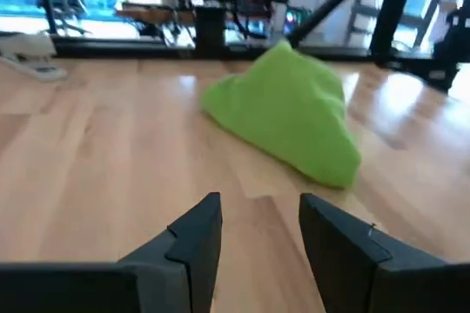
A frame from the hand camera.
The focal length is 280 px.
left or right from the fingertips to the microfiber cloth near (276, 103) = right
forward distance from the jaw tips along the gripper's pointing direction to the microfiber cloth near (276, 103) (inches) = 6
